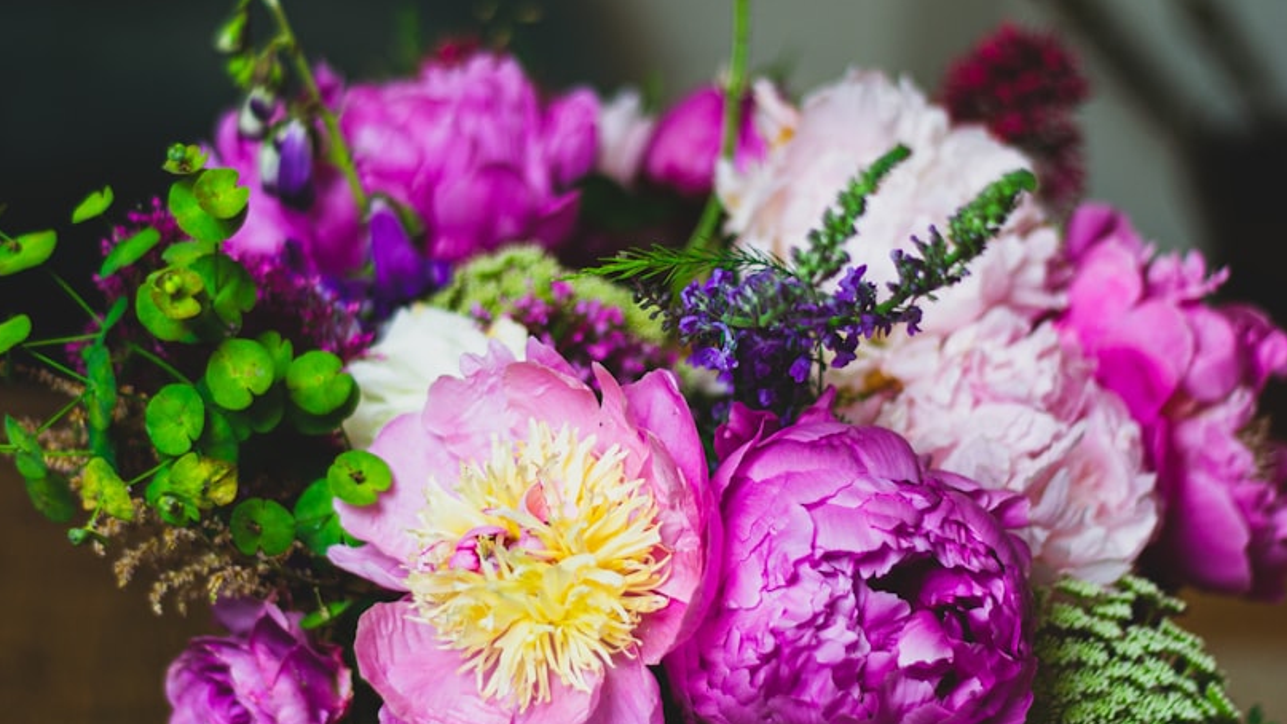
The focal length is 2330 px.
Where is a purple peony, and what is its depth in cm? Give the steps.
Pixel: (436, 163)
Opposite edges: (251, 201), (595, 131)
Apparent size = √((595 − 251)² + (201 − 131)²) = 351 px
Physical size ≈ 11.0 cm
Distance from the camera = focal length × physical size ÷ apparent size = 2330 × 11.0 ÷ 351 = 73.0 cm
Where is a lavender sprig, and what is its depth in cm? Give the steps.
Pixel: (804, 295)
Opposite edges: (673, 334), (1034, 184)
Apparent size = √((1034 − 673)² + (334 − 184)²) = 391 px
Physical size ≈ 10.0 cm
Distance from the camera = focal length × physical size ÷ apparent size = 2330 × 10.0 ÷ 391 = 59.6 cm
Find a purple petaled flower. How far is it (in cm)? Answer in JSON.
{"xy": [855, 600], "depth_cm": 56.3}
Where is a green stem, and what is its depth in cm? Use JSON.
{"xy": [739, 18], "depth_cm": 72.9}
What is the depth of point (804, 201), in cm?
67.7
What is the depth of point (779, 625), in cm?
56.1
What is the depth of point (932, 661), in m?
0.564
